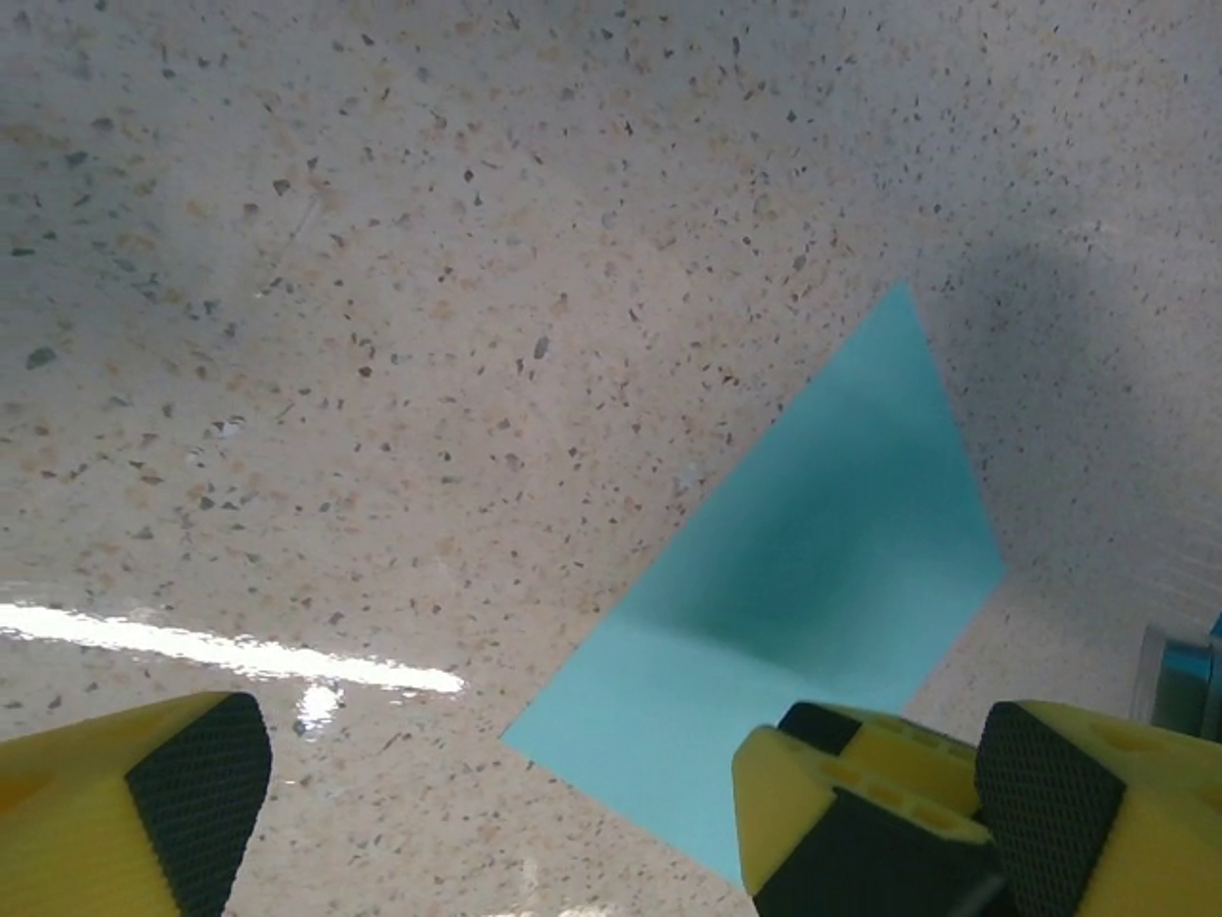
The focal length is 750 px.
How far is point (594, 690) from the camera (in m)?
0.22
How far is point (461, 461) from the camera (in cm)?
17.4
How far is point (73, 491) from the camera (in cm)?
13.2
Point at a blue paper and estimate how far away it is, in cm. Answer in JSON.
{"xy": [833, 568], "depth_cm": 27.5}
